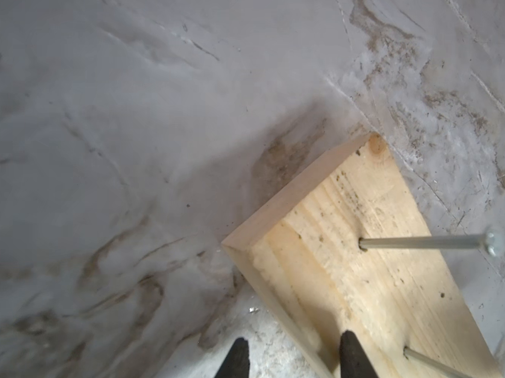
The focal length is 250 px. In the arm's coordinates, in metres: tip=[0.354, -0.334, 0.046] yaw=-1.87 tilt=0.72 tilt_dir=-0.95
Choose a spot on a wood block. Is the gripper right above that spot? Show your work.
Wood block: pixel (328, 287)
Spot straight below the gripper: (256, 324)
Offset right in the image ≈ 0.013 m
Offset up in the image ≈ 0.022 m
Image right, in the arm's axes = (cos(yaw), sin(yaw)) = (cos(-1.87), sin(-1.87)) = (-0.295, -0.956)
Image up, in the arm's axes = (-sin(yaw), cos(yaw)) = (0.956, -0.295)
Move = offset right * image right + offset up * image up = 0.013 * (-0.295, -0.956) + 0.022 * (0.956, -0.295) = (0.017, -0.019) m
Goal = tip + move = (0.354, -0.334) + (0.017, -0.019) = (0.371, -0.353) m
Length of the move = sqrt(0.017^2 + (-0.019)^2) = 0.025 m
Lined up (within 0.02 m)? 0.025 >= 0.02, so no
